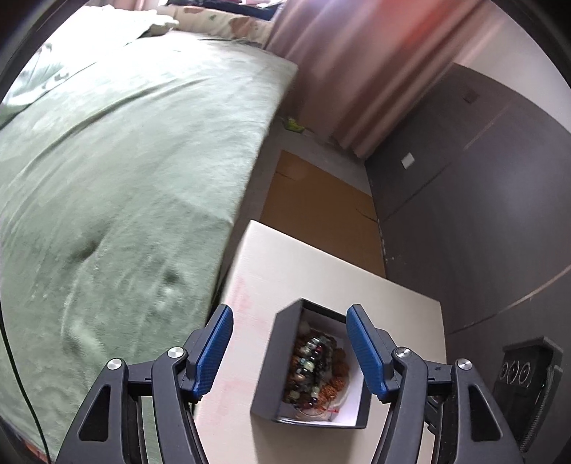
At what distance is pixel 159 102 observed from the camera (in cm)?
37.3

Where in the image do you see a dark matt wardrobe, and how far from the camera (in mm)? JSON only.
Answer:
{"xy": [469, 197], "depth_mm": 707}

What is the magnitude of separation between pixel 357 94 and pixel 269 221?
102.9 cm

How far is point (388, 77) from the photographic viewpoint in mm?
1069

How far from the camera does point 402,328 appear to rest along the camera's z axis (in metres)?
0.315

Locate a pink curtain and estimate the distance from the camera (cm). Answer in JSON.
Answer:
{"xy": [352, 70], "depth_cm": 107.8}

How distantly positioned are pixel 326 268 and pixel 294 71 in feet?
3.731

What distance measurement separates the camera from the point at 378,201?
1.353 metres

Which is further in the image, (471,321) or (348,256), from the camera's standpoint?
(348,256)

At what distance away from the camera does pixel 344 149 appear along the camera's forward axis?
165.4cm

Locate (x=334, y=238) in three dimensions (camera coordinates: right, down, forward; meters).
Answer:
(0.233, 0.031, 1.038)

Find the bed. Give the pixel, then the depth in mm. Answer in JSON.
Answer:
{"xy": [123, 161], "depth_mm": 258}

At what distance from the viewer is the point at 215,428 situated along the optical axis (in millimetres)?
142

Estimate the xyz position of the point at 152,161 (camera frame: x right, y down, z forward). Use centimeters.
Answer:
(-19.8, -10.9, 28.2)

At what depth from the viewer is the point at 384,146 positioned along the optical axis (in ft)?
4.861

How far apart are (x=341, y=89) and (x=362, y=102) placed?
0.554ft

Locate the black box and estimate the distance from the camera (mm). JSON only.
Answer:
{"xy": [267, 361], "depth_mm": 195}

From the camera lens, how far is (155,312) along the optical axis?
0.183 metres

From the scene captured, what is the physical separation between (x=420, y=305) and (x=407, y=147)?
121.5 cm

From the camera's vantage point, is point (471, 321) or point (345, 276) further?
point (471, 321)

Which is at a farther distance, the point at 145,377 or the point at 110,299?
the point at 110,299
